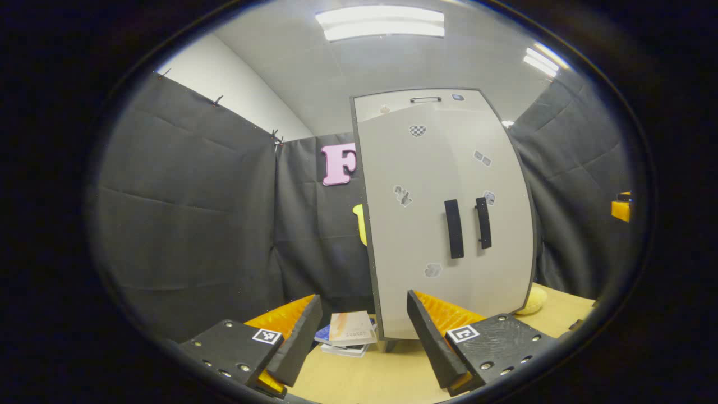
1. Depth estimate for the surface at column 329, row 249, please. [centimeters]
Its depth is about 115.4 centimeters.
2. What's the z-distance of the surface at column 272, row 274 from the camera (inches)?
The depth is 39.2 inches.
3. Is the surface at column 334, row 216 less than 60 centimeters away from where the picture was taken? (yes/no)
no
